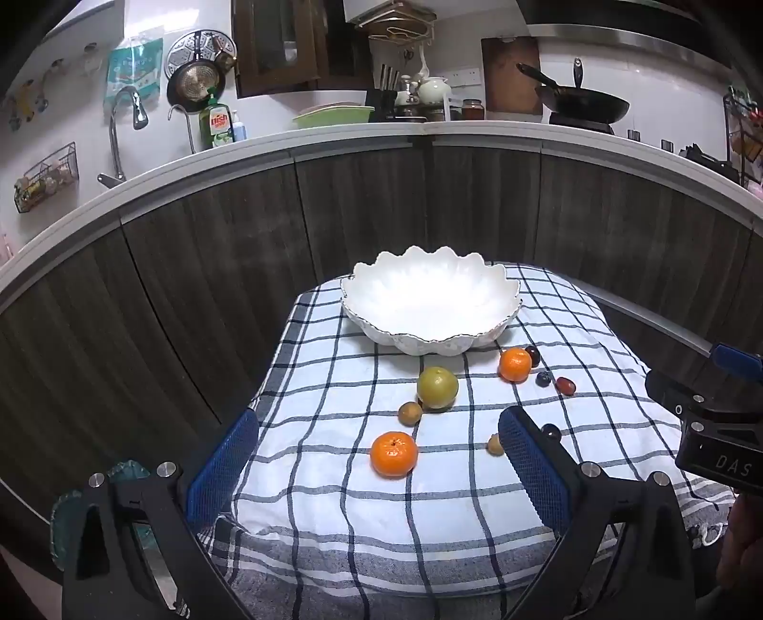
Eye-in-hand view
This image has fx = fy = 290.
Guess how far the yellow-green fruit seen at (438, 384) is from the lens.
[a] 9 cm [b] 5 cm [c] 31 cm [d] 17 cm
c
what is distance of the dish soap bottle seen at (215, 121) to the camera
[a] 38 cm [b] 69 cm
b
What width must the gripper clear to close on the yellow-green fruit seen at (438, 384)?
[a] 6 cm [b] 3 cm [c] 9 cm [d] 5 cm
d
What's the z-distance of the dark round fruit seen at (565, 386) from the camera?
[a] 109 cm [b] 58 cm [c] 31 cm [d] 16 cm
c
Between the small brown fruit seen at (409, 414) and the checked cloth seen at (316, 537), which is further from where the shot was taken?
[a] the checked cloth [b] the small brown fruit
b
